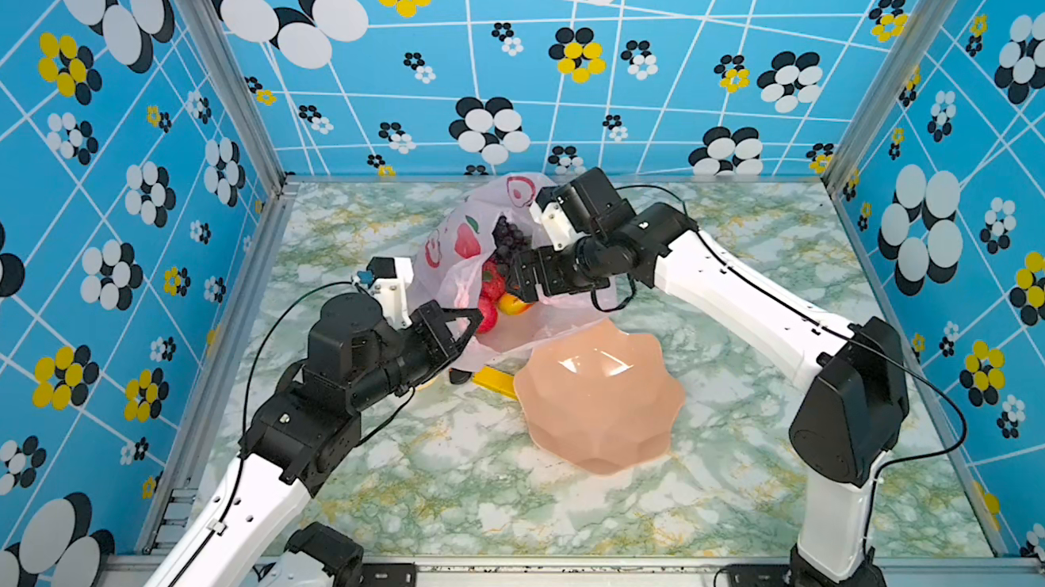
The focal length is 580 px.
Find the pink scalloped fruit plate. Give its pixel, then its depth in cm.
(604, 398), 92.7 cm
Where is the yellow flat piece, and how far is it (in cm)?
(495, 380), 93.7 cm
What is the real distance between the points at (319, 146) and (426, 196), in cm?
24.8
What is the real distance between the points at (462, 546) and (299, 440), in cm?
39.4
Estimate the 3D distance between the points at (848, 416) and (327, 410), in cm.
45.8
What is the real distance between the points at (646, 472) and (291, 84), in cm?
90.5
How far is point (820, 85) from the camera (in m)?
1.09
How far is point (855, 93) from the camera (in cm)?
110.6
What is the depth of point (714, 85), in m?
1.10
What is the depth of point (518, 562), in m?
0.79
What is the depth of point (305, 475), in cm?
49.7
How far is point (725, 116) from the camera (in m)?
1.15
